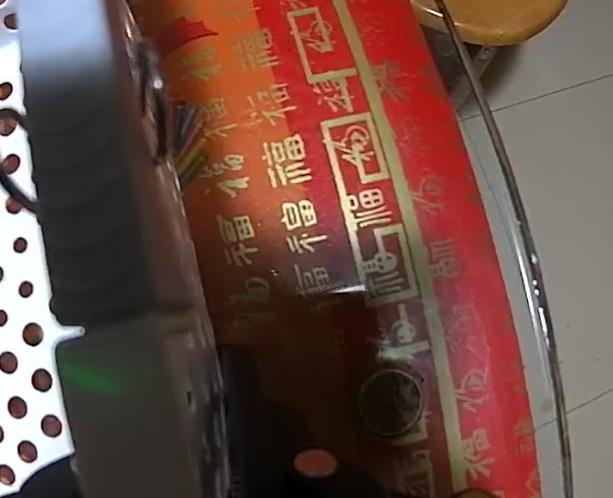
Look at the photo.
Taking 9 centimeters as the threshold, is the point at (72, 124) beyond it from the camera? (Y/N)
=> N.
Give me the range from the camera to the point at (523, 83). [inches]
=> Estimated at 39.2 inches.
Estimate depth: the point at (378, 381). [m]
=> 0.168 meters, roughly.
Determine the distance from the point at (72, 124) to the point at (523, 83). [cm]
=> roughly 110.7 centimeters
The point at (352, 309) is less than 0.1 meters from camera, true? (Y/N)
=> N.
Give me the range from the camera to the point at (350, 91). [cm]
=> Its depth is about 18.3 centimeters.
